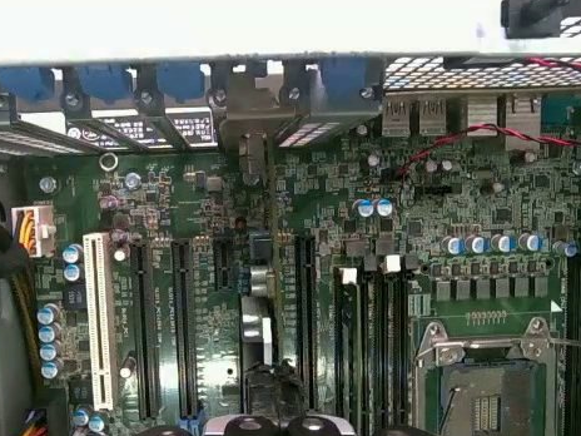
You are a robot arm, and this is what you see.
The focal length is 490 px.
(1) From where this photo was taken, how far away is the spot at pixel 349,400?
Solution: 255 millimeters
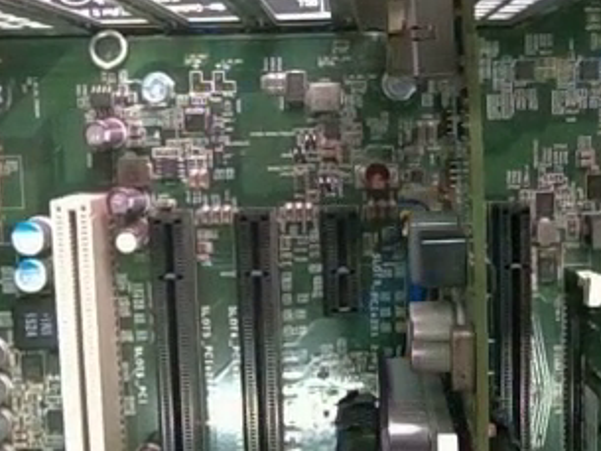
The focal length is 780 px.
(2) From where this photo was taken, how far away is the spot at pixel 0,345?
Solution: 200 millimeters
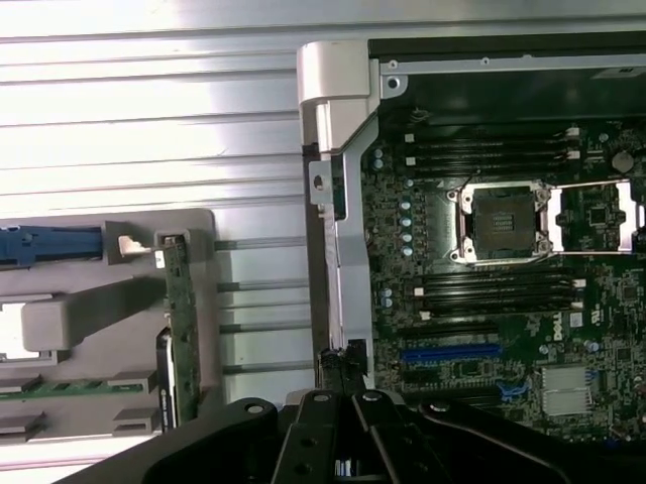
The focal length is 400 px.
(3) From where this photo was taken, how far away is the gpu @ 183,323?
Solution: 315 millimeters
